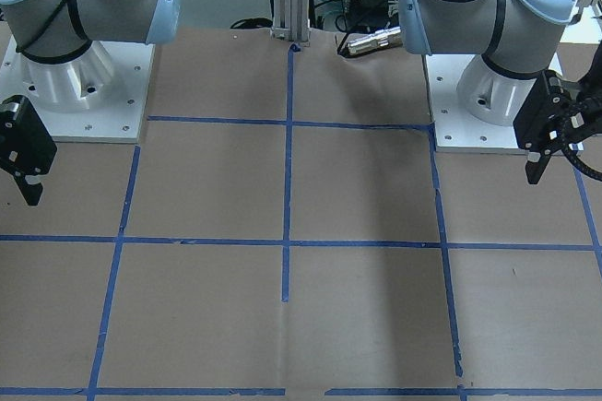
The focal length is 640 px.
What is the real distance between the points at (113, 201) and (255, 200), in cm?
22.0
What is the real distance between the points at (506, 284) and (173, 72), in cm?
69.0
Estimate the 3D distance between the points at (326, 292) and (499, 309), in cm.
25.3
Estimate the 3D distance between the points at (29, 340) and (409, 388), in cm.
51.9
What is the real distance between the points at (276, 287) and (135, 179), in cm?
30.0
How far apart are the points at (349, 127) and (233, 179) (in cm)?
22.2
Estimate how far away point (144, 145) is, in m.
1.05
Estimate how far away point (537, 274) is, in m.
0.96
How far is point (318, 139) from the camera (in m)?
1.08
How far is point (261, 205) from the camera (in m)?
1.00
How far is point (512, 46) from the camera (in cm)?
97.2
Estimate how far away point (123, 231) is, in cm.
97.0
